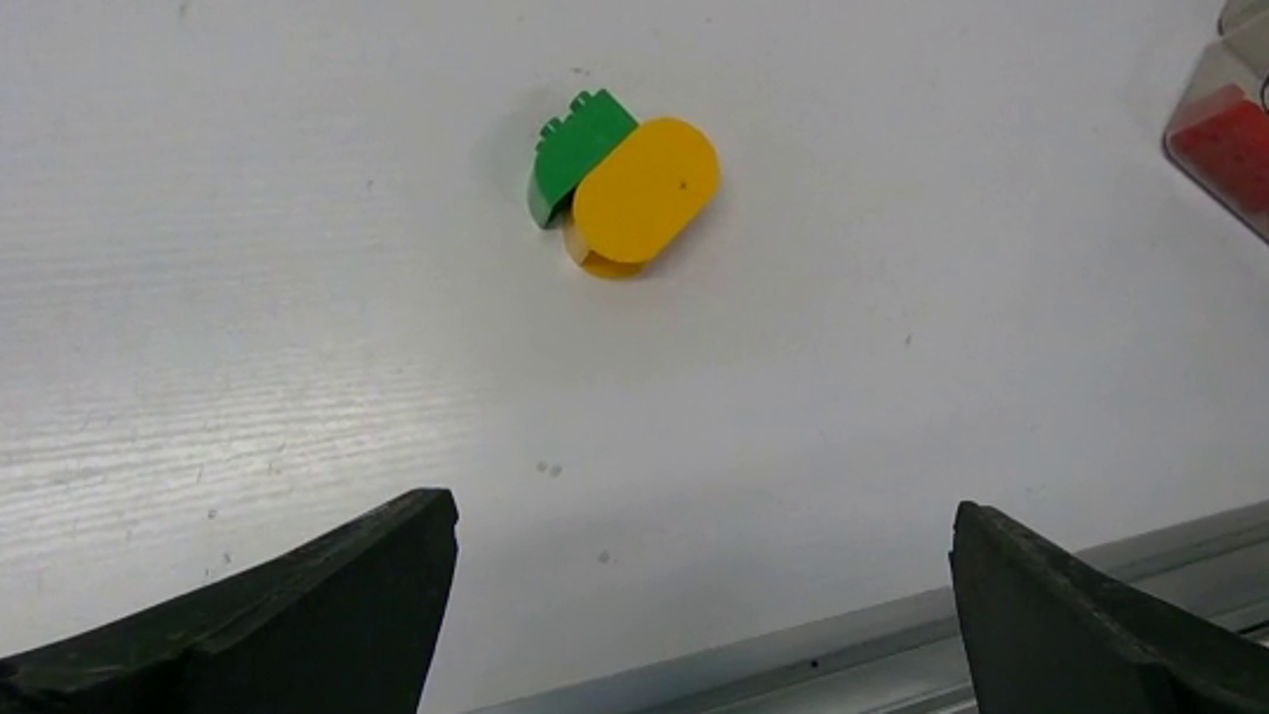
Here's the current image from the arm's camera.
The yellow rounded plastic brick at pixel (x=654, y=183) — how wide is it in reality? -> 0.038 metres
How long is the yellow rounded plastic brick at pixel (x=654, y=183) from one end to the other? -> 0.067 metres
